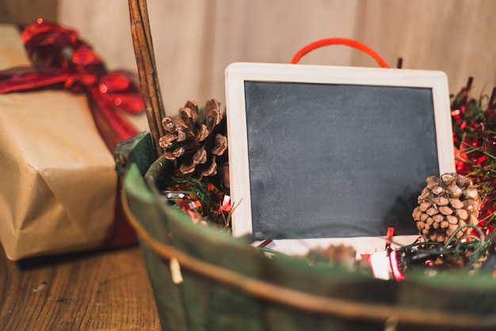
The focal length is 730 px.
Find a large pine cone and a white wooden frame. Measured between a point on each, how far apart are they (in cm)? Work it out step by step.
Large pine cone: at (196, 138), depth ≈ 67.9 cm
White wooden frame: at (322, 77), depth ≈ 68.7 cm
Difference in the image plane ≈ 13.1 cm
Depth difference = 68.7 - 67.9 = 0.8 cm
Straight-line distance = sqrt(difference in the image plane^2 + depth difference^2) = sqrt(13.1^2 + 0.8^2) = 13.1 cm
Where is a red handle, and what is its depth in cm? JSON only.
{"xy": [338, 42], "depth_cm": 72.0}
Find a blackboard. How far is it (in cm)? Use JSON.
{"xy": [333, 148], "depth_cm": 68.1}
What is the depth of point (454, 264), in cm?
56.6
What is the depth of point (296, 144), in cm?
67.3
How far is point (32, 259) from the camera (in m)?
0.78
